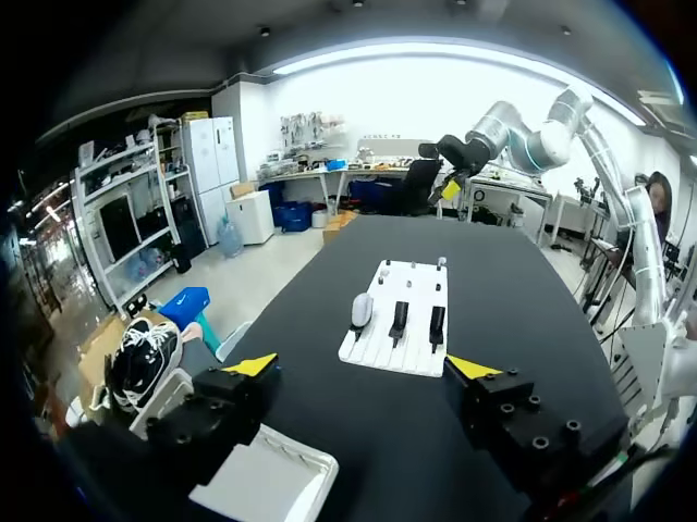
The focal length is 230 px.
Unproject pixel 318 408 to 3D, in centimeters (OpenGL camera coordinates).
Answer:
(-6.0, -17.5, -25.8)

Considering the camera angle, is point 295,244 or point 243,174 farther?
point 243,174

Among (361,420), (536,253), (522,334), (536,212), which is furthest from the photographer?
(536,212)

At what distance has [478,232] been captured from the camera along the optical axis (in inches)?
28.84

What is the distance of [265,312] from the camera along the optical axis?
1.413ft

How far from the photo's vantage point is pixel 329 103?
2.73 metres

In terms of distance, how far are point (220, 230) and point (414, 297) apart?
2.64 metres

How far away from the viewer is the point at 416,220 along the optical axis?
84.3 cm

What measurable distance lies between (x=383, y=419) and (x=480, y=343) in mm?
199

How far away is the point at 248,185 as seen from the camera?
2564 mm

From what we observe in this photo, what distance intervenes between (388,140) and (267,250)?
2.16 m

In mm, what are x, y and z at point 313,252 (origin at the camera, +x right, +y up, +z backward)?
(-546, 225, -2394)

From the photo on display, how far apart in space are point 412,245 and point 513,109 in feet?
1.66

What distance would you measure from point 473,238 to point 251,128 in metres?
3.78

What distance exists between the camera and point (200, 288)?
3.757ft

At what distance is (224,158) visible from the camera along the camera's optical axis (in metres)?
2.64

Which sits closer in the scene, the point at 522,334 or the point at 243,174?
the point at 522,334

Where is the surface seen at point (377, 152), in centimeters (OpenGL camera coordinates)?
(17.9, 170.3, -290.7)

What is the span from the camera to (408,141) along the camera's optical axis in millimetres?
2710

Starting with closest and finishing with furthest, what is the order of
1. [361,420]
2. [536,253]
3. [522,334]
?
[361,420]
[522,334]
[536,253]

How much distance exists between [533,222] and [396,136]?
7.465ft

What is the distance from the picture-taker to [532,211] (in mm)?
2523

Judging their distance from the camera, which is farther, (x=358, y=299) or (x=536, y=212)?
(x=536, y=212)
